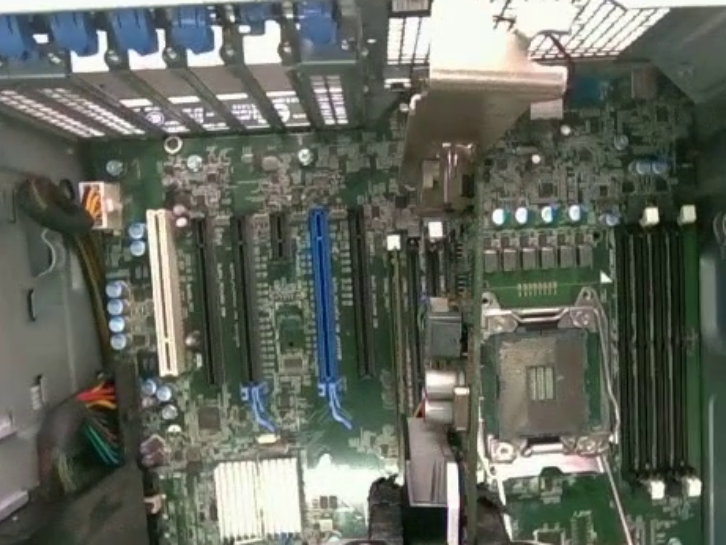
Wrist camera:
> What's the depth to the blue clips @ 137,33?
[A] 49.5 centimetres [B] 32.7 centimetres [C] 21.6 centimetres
C
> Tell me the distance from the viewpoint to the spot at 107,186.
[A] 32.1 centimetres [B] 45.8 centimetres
A
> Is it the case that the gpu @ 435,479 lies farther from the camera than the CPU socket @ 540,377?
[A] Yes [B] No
B
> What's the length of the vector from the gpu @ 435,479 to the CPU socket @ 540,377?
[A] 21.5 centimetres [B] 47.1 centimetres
A
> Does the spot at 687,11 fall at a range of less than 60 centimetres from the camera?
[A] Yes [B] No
A
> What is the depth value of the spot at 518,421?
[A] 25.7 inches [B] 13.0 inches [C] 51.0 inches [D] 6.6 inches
B
